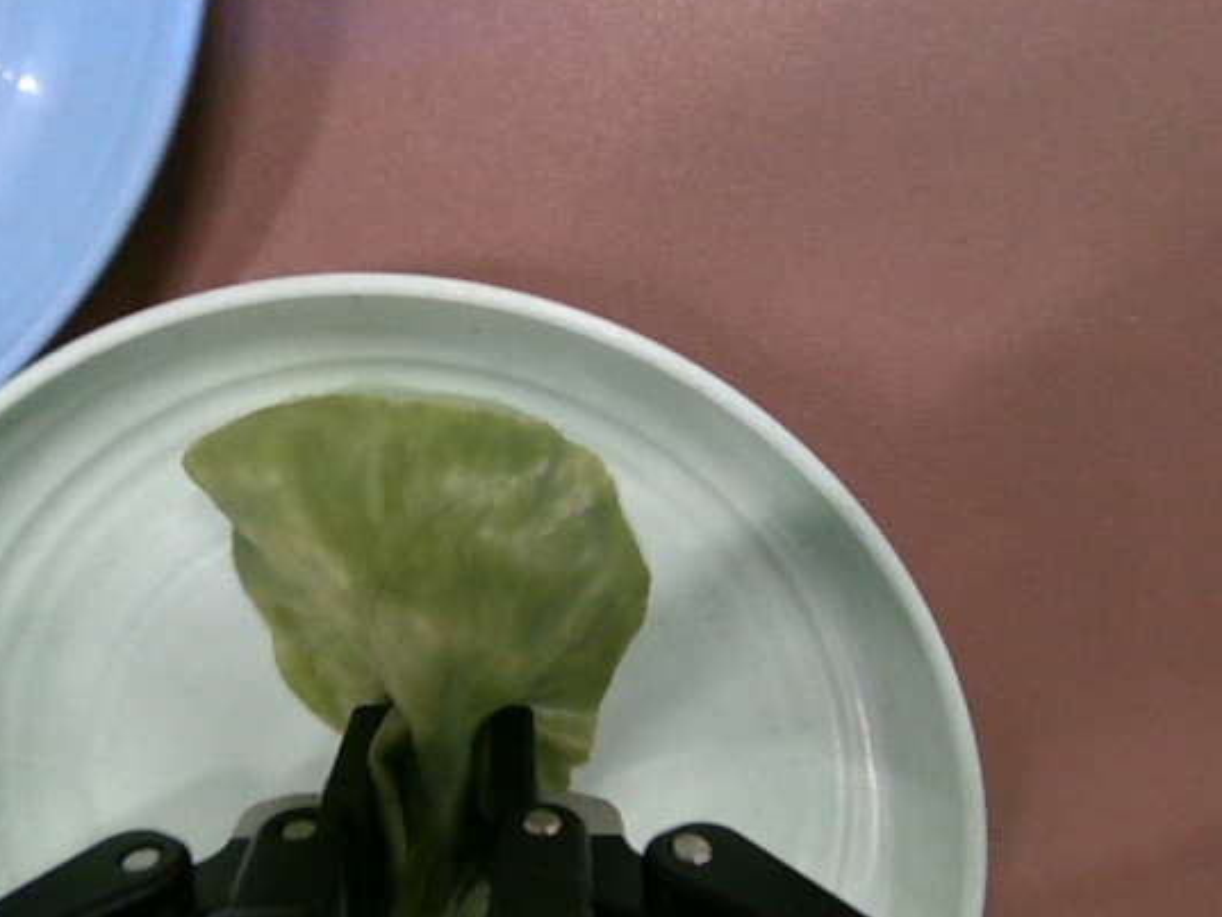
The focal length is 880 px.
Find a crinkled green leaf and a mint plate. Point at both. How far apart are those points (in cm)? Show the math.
Crinkled green leaf: pixel (426, 549), depth ≈ 13.7 cm
Mint plate: pixel (790, 633), depth ≈ 15.2 cm
Offset in the image plane ≈ 6.4 cm
Depth offset = 15.2 - 13.7 = 1.5 cm
Total distance = √(offset in the image plane² + depth offset²) = √(6.4² + 1.5²) = 6.6 cm
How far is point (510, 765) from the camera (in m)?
0.136
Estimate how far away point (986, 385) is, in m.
0.150
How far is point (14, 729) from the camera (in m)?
0.155
